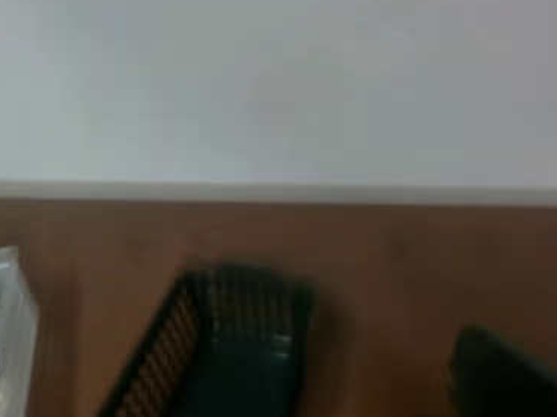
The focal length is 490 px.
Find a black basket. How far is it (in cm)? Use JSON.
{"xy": [203, 392], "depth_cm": 43.9}
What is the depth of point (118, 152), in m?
0.700
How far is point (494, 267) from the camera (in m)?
0.488
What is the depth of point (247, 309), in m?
0.451
